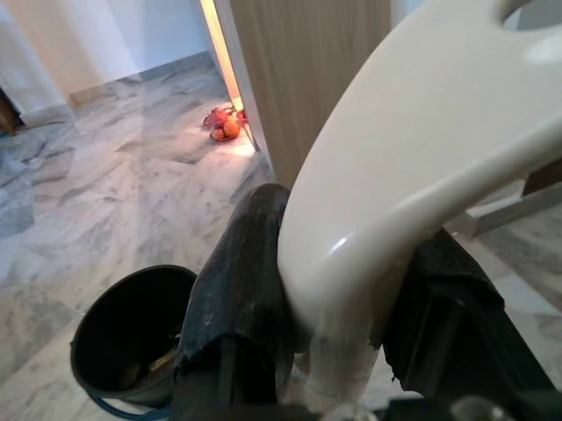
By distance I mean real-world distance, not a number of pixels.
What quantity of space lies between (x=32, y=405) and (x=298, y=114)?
3.505 feet

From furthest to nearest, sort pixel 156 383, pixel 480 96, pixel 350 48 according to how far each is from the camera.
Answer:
pixel 350 48, pixel 156 383, pixel 480 96

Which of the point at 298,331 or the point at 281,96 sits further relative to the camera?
the point at 281,96

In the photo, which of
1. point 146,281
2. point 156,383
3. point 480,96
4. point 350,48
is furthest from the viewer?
point 350,48

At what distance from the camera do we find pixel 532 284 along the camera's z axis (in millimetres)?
882

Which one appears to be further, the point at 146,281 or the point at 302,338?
the point at 146,281

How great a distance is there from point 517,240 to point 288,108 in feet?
2.464

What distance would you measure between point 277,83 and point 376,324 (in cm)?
104.6

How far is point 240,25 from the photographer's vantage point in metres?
0.922

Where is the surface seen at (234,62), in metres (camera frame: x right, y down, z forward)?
(-0.170, -0.493, 1.217)

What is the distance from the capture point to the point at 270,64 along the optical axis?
3.285 feet

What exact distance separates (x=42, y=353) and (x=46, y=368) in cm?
6.1

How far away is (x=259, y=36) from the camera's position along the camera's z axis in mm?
950

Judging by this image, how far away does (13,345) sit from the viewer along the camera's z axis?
3.439 feet

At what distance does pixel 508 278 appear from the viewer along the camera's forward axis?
903 millimetres

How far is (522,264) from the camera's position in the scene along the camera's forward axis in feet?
3.018

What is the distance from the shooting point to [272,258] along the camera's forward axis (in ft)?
0.213

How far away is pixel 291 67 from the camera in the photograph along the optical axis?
3.355ft

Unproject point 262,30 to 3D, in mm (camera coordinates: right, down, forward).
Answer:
(-57, -468, 942)

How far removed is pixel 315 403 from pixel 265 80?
103.4cm

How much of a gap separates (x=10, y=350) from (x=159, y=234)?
53.6cm

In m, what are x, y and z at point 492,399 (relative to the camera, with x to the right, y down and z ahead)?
(0.039, 0.036, 0.067)

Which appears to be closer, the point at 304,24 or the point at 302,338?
the point at 302,338
